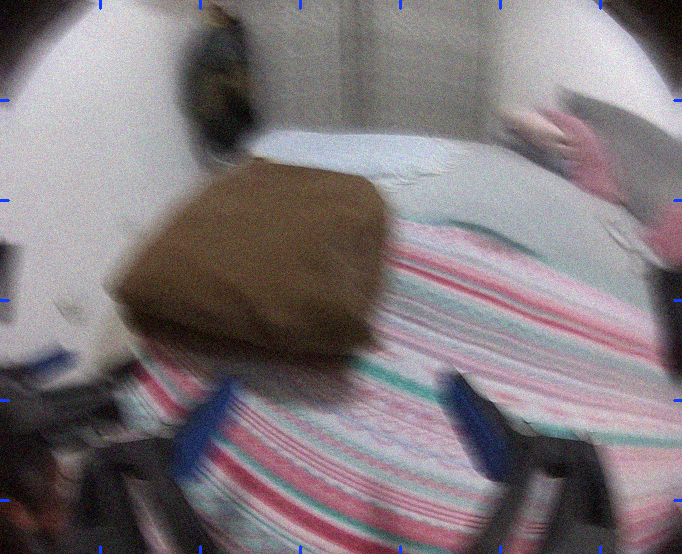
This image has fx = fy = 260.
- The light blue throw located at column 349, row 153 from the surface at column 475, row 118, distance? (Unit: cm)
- Best guess: 215.5 centimetres.
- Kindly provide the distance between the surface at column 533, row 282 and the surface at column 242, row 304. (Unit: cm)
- It's about 32.8 centimetres.
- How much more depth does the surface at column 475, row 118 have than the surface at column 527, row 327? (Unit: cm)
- That's about 169.1 centimetres.
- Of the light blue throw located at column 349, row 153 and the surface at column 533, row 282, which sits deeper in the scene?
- The farther one is the light blue throw located at column 349, row 153.
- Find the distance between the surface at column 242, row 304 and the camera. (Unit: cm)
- It's roughly 18.1 centimetres from the lens.
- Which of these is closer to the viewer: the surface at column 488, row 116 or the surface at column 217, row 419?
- Going with the surface at column 217, row 419.
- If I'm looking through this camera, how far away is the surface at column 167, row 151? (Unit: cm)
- Estimated at 124.2 centimetres.
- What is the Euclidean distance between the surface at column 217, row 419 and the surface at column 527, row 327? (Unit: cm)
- About 27.8 centimetres apart.
